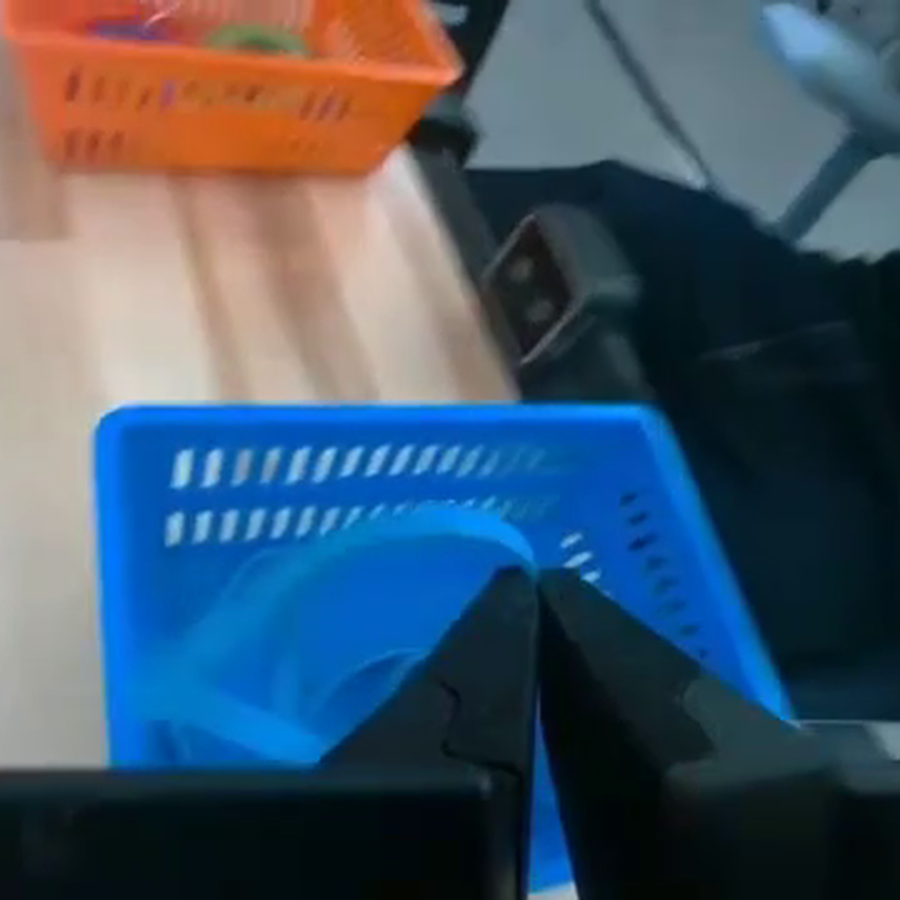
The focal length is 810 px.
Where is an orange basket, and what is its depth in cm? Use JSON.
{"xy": [146, 103], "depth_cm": 26.4}
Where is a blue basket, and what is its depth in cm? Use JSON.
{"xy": [236, 483], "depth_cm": 20.3}
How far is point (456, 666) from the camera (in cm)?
7.5
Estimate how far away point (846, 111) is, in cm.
75.3
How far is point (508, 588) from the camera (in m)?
0.10
